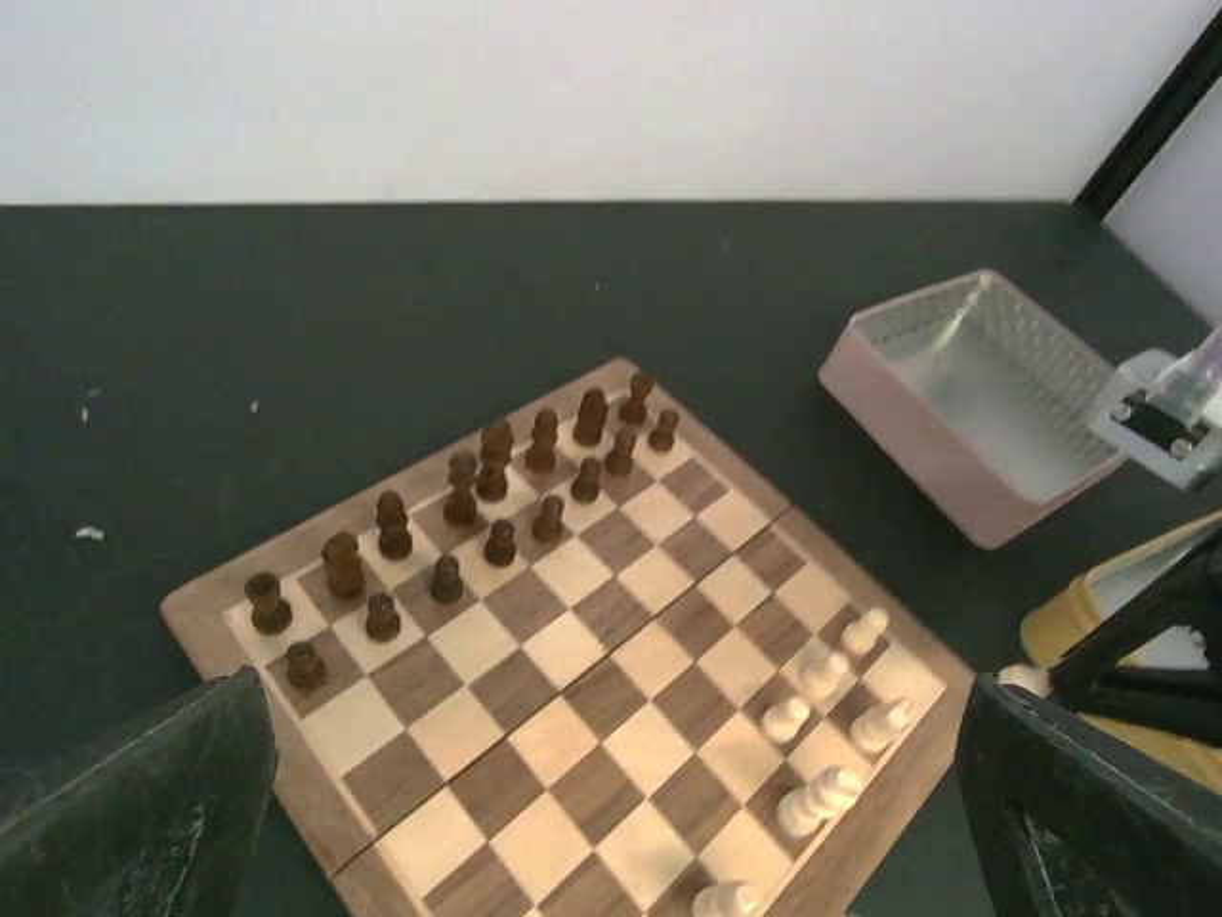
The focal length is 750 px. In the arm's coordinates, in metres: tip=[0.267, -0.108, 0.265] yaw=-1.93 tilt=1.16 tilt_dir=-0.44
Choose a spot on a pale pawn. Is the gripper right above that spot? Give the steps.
Pale pawn: pixel (884, 721)
Going straight down, the gripper lands: below the picture
Error right in the picture ≈ 0.158 m
Error up in the picture ≈ 0.090 m
Picture right, in the arm's axes = (cos(yaw), sin(yaw)) = (cos(-1.93), sin(-1.93)) = (-0.352, -0.936)
Picture up, in the arm's axes = (-sin(yaw), cos(yaw)) = (0.936, -0.352)
Move = error right × picture right + error up × picture up = 0.158 × (-0.352, -0.936) + 0.090 × (0.936, -0.352) = (0.029, -0.180) m
Target = tip + move = (0.267, -0.108) + (0.029, -0.180) = (0.296, -0.288) m
Distance to move = √(0.029² + (-0.180)²) = 0.182 m
Lined up (within 0.02 m)? 0.182 ≥ 0.02, so no
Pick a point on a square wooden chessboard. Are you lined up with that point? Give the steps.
Square wooden chessboard: pixel (554, 749)
Going straight down, the gripper lands: below the picture
Error right in the picture ≈ 0.017 m
Error up in the picture ≈ 0.077 m
Picture right, in the arm's axes = (cos(yaw), sin(yaw)) = (cos(-1.93), sin(-1.93)) = (-0.352, -0.936)
Picture up, in the arm's axes = (-sin(yaw), cos(yaw)) = (0.936, -0.352)
Move = error right × picture right + error up × picture up = 0.017 × (-0.352, -0.936) + 0.077 × (0.936, -0.352) = (0.066, -0.043) m
Target = tip + move = (0.267, -0.108) + (0.066, -0.043) = (0.333, -0.151) m
Distance to move = √(0.066² + (-0.043)²) = 0.079 m
Lined up (within 0.02 m)? 0.079 ≥ 0.02, so no
